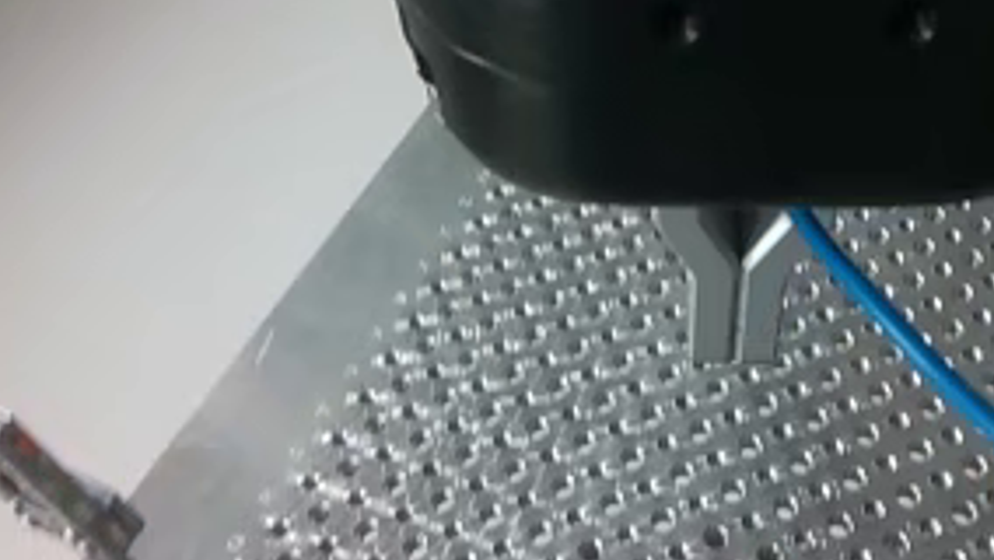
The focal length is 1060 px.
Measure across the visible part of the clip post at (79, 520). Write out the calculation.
Physical size ≈ 1.8 cm
Opposite edges: (63, 541), (107, 487)
Size in pixels = sqrt((107 - 63)^2 + (541 - 487)^2) = 70 px
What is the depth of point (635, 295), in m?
0.45
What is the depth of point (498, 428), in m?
0.41
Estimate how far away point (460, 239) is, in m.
0.47
